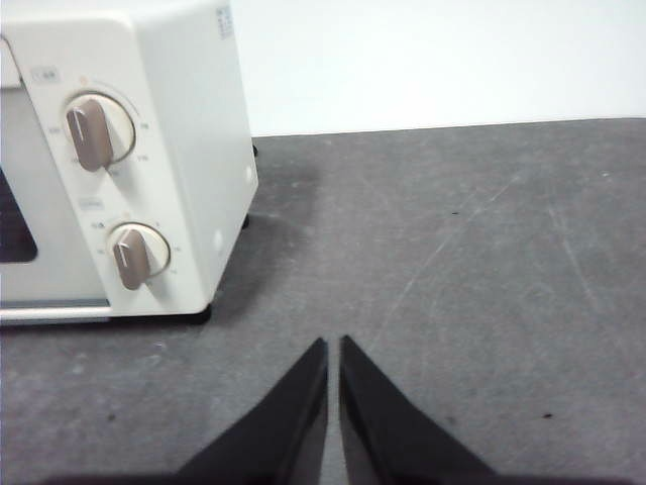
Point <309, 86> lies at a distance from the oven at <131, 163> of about 48.8 centimeters.
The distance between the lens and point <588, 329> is 30.8 centimeters.
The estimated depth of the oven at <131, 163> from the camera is 24.8 centimeters.
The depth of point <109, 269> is 28.5 centimeters.
